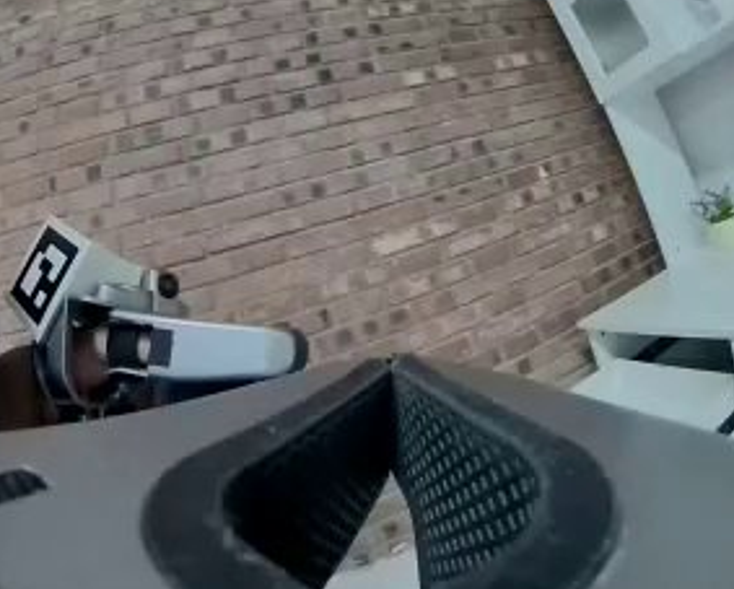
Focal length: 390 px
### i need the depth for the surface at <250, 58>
86.1 cm

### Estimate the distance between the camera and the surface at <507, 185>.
98.9 cm

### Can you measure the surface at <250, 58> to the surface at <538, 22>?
94.5 cm

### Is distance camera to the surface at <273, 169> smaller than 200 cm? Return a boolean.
true

